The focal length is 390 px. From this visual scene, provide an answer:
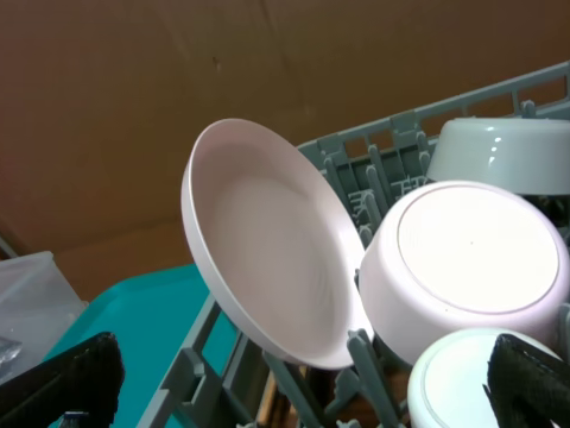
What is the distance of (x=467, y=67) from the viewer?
50.1 cm

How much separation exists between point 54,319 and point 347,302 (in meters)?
0.44

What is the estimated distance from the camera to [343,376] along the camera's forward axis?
254 mm

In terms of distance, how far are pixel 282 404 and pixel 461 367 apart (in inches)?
6.77

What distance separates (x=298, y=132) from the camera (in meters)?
0.61

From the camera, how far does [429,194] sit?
21.9 centimetres

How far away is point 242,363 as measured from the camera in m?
0.27

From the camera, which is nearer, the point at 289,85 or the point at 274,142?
the point at 274,142

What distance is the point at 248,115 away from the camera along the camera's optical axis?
2.007 ft

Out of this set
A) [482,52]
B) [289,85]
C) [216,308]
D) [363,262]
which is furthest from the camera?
[289,85]

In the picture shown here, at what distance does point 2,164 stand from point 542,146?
938mm

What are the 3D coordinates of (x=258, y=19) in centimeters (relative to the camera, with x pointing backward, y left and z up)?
(-52.9, 3.6, 26.7)

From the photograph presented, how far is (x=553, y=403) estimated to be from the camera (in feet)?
0.23

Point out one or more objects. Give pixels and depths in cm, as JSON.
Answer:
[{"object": "plate", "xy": [272, 262], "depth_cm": 26.1}]

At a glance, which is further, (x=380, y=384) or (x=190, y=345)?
(x=190, y=345)

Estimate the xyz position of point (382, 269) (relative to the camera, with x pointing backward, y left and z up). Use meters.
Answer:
(-0.199, -0.051, -0.029)

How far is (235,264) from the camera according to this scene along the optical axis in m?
0.23
